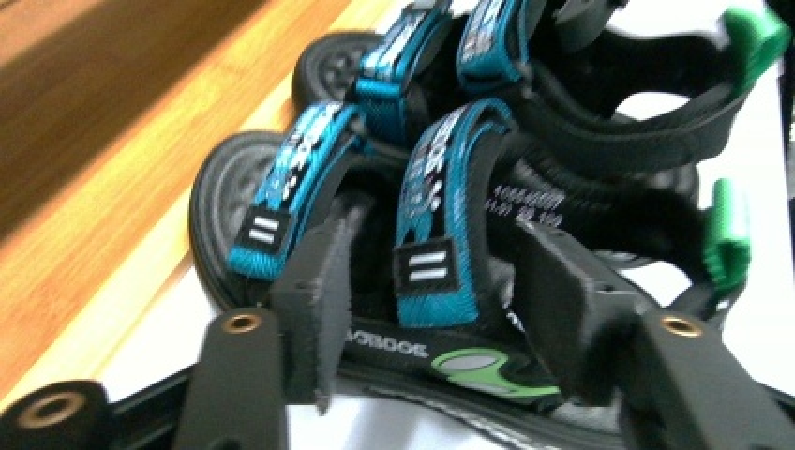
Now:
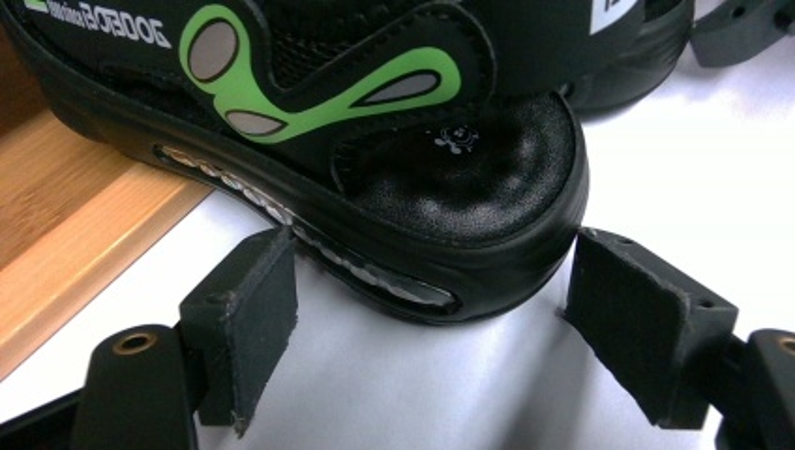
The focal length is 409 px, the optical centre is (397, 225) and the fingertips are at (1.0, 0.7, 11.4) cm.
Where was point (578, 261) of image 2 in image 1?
[448, 271]
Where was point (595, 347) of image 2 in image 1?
[469, 332]
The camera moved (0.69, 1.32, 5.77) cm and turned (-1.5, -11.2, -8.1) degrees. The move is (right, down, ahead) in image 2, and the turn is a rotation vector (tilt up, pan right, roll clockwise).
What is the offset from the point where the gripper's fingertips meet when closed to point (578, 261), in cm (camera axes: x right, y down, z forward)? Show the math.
Same point in image 1: (448, 271)
Lens distortion: small
With the camera's turn undone = (448, 271) rotated by (1.5, 11.2, 8.1) degrees = (525, 275)
Parallax in x = 525 - 578 = -53 px
Pixels from centre = 525 - 397 = 128 px
Depth = (focal length · move right - pixels from centre · move ahead) / parallax = (409 · 0.69 - 128 · 5.77) / (-53) = (282.21 - 738.56) / (-53) = -456.35 / (-53) = 8.6 cm
Right of the camera = (x - centre x) · depth / focal length = (578 - 397) · 8.6 / 409 = 3.8 cm
Down from the camera = (y - centre y) · depth / focal length = (261 - 225) · 8.6 / 409 = 0.8 cm
From the fingertips = (right, down, depth) - fingertips = (3.8, 0.8, 8.6) - (1.0, 0.7, 11.4) = (2.8, 0.1, -2.8) cm
Between the fingers? maybe
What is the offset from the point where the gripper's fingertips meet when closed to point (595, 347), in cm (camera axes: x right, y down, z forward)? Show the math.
Same point in image 1: (469, 332)
Lens distortion: small
With the camera's turn undone = (469, 332) rotated by (1.5, 11.2, 8.1) degrees = (538, 341)
Parallax in x = 538 - 595 = -57 px
Pixels from centre = 538 - 397 = 141 px
Depth = (focal length · move right - pixels from centre · move ahead) / parallax = (409 · 0.69 - 141 · 5.77) / (-57) = (282.21 - 813.57) / (-57) = -531.36 / (-57) = 9.3 cm
Right of the camera = (x - centre x) · depth / focal length = (595 - 397) · 9.3 / 409 = 4.5 cm
Down from the camera = (y - centre y) · depth / focal length = (347 - 225) · 9.3 / 409 = 2.8 cm
From the fingertips = (right, down, depth) - fingertips = (4.5, 2.8, 9.3) - (1.0, 0.7, 11.4) = (3.5, 2.1, -2.1) cm
Between the fingers? maybe
